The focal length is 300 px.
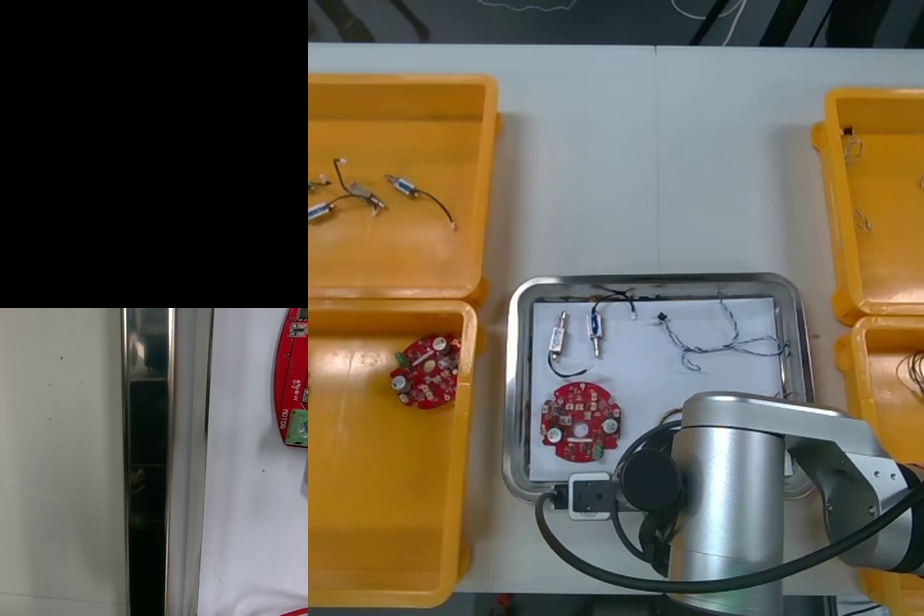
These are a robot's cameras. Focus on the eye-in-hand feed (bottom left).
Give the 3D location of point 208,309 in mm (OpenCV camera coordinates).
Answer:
(16, -43, 88)

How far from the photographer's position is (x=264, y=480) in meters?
0.098

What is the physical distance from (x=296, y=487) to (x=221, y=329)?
5.5cm

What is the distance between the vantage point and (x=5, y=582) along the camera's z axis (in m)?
0.117

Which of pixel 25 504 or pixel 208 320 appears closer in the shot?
pixel 208 320

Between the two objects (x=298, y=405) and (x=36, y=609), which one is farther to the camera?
(x=36, y=609)

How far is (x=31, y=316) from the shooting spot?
0.317ft

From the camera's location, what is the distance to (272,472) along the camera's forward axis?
0.097 meters

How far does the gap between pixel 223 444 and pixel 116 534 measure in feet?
0.164

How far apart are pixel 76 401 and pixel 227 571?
8.0 cm

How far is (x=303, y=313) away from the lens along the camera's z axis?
87 mm

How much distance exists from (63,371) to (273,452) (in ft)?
0.239

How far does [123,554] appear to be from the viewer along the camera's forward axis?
109 mm

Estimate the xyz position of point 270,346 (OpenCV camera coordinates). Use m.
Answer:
(0.034, -0.034, 0.090)

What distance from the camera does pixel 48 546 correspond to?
0.368 ft

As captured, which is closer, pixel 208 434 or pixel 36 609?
pixel 208 434

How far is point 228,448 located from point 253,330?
0.114 feet

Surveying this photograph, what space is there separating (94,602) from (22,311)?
107mm

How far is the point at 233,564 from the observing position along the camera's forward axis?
0.104 meters

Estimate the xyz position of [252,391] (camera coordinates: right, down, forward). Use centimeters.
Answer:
(3.0, -2.1, 9.3)

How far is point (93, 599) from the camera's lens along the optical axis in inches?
4.54
